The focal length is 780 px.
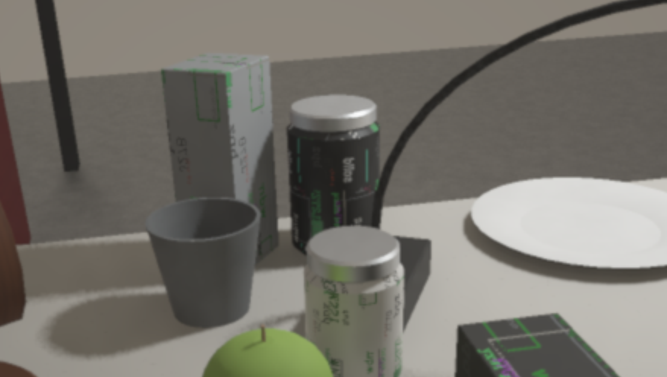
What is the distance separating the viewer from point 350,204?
693 millimetres

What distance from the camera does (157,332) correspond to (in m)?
0.600

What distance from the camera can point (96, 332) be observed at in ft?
1.974

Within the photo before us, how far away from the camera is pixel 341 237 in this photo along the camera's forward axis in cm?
51.7

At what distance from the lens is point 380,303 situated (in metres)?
0.492

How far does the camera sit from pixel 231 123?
0.641m

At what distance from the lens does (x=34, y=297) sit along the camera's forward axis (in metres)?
0.659

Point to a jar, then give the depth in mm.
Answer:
[356,306], 488 mm
